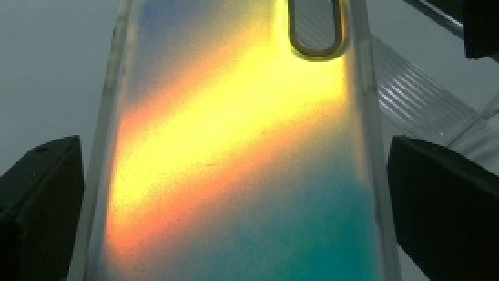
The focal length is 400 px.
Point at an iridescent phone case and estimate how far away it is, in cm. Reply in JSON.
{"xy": [237, 280], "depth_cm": 8.1}
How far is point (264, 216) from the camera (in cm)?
8.4
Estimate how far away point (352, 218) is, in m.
0.083
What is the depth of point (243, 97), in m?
0.094
